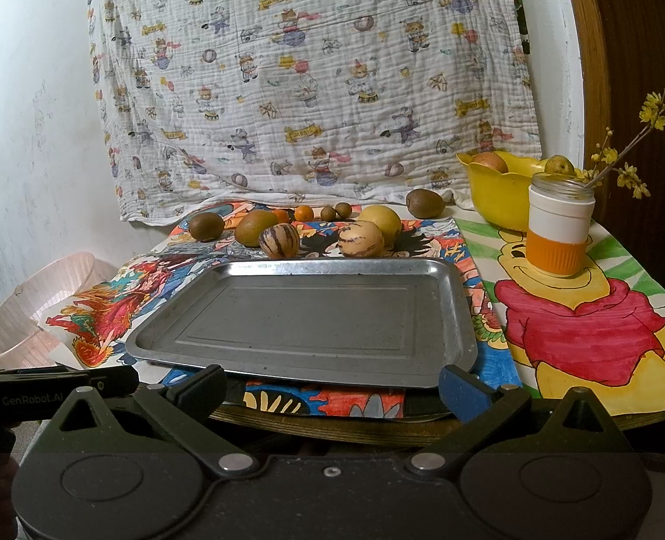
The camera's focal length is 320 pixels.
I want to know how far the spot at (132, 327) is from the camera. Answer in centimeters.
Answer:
33.3 cm
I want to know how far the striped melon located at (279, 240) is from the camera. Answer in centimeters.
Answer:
41.7 cm
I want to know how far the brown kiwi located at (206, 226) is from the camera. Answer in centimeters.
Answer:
53.8 cm
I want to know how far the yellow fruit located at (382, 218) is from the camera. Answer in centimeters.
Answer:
41.8 cm
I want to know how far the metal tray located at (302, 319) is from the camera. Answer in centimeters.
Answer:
30.2 cm
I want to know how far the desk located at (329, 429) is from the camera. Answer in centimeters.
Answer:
19.2 cm
